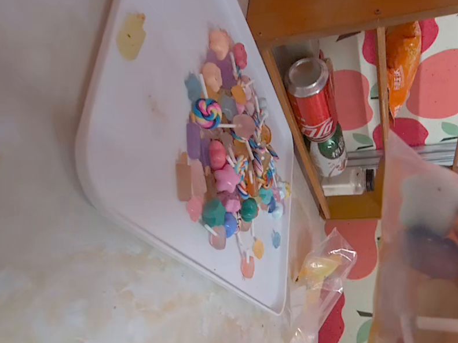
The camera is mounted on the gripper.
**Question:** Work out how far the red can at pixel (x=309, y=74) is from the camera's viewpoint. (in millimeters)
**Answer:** 536 millimeters or so.

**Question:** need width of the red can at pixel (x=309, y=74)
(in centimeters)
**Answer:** Maybe 6 centimeters.

